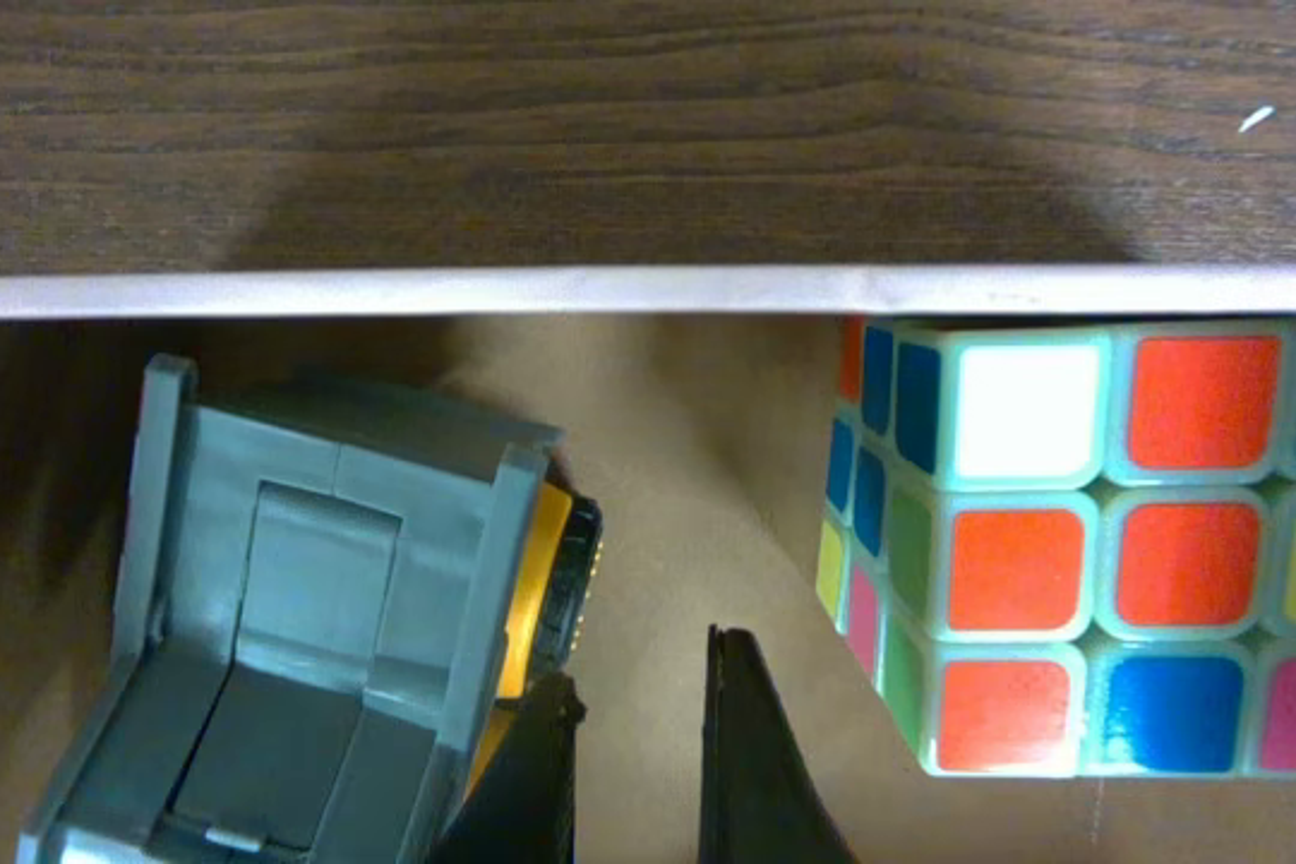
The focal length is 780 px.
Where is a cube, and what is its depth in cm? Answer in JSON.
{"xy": [1186, 536], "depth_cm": 9.2}
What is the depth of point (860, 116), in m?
0.139
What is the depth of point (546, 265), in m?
0.148
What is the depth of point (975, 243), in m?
0.141
